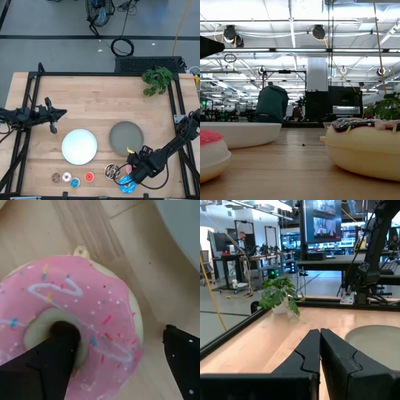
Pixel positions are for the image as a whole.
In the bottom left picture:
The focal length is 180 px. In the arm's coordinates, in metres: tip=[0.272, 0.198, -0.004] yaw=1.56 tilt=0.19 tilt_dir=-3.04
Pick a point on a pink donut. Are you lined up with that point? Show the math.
Pink donut: at (90, 311)
Going straight down, the gripper lands at: (119, 331)
Gap right in the image ~ -0.015 m
Gap up in the image ~ 0.017 m
Image right, in the arm's axes = (cos(yaw), sin(yaw)) = (cos(1.56), sin(1.56)) = (0.011, 1.000)
Image up, in the arm's axes = (-sin(yaw), cos(yaw)) = (-1.000, 0.011)
Move = gap right * image right + gap up * image up = -0.015 * (0.011, 1.000) + 0.017 * (-1.000, 0.011) = (-0.017, -0.015) m
Target = tip + move = (0.272, 0.198) + (-0.017, -0.015) = (0.255, 0.183) m
Distance to move = sqrt((-0.017)**2 + (-0.015)**2) = 0.023 m
Lined up (within 0.02 m)? 0.023 >= 0.02, so no
